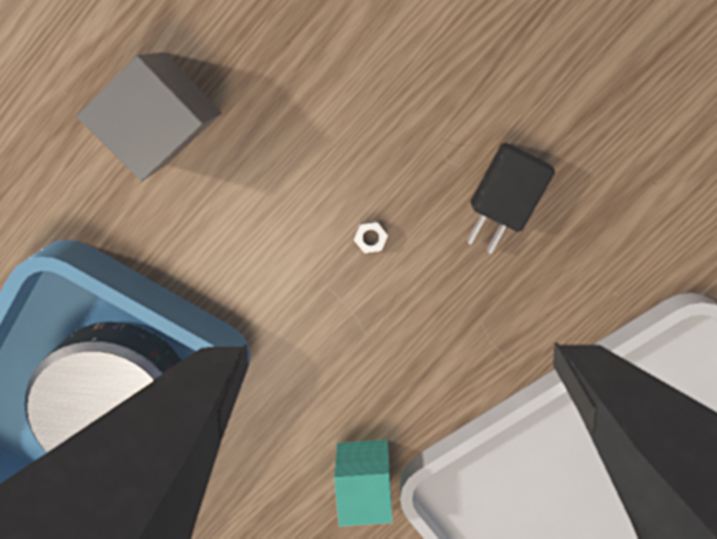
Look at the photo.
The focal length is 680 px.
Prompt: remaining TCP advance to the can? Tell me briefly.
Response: Roughly 0.214 m ahead of the tips.

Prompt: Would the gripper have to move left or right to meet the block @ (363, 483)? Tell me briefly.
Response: It's left for the block @ (363, 483).

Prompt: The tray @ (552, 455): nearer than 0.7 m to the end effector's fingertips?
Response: yes

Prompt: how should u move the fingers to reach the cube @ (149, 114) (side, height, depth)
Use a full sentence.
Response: Move the gripper 0.112 m left, 0.022 m up and 0.207 m forward.

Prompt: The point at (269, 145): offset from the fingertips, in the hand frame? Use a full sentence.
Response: The point at (269, 145) is 0.061 m left, 0.000 m up and 0.251 m forward.

